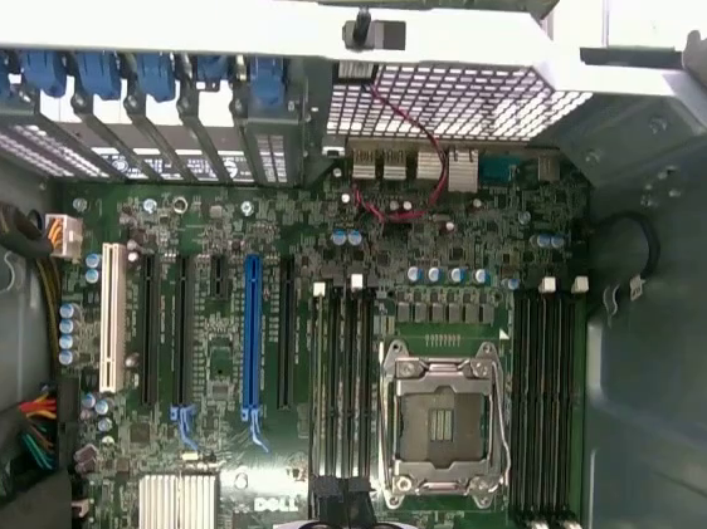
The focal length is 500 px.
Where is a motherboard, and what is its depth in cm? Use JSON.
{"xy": [266, 342], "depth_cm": 30.1}
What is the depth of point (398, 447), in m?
0.300
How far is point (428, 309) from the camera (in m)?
0.303
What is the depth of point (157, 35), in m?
0.149
